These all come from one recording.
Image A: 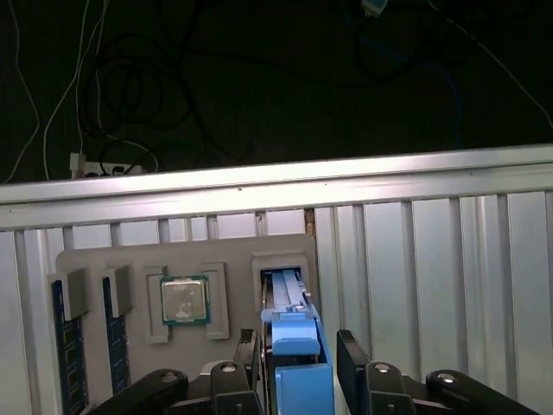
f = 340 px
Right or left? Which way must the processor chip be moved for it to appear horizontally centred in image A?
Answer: right
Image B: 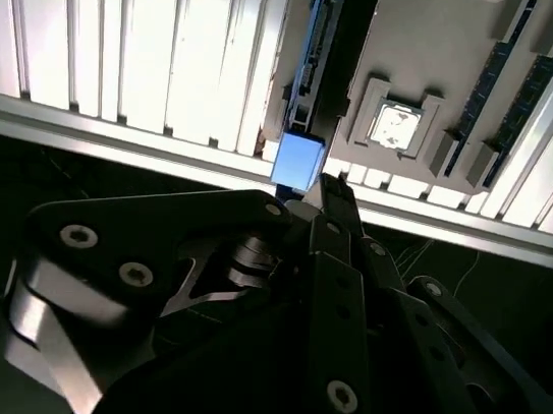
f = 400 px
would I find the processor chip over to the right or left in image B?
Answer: right
